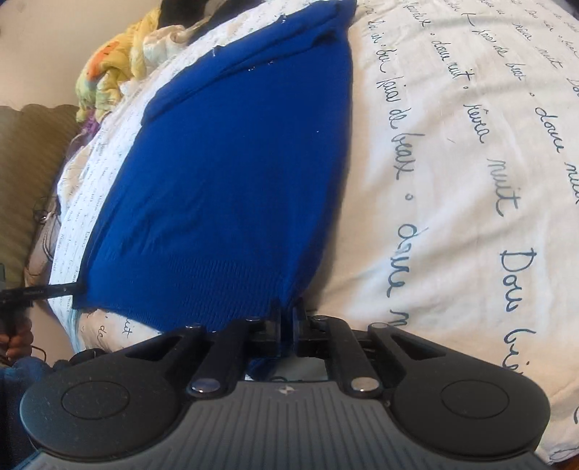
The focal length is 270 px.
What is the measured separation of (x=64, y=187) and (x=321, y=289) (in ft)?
2.783

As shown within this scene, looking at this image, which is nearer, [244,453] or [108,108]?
[244,453]

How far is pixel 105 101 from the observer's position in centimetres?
80.3

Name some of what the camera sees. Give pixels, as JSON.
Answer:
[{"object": "olive cushion", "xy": [22, 174]}]

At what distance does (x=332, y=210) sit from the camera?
0.179 m

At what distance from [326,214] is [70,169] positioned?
0.861 meters

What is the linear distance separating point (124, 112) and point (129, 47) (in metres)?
0.452

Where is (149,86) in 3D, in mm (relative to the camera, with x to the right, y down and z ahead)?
(-417, -477, 644)

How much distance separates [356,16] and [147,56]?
0.839 meters

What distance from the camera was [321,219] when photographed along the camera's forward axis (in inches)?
6.89

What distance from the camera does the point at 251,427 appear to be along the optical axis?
4.3 centimetres

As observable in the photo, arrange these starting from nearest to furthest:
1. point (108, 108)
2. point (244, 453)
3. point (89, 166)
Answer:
point (244, 453) → point (89, 166) → point (108, 108)

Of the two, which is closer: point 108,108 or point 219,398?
point 219,398

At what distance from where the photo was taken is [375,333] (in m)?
0.081

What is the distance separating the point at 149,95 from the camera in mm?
606

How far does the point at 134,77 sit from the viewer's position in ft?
2.584

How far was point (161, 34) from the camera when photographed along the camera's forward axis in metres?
0.686

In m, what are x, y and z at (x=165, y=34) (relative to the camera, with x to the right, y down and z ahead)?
(-0.444, -0.765, 0.690)
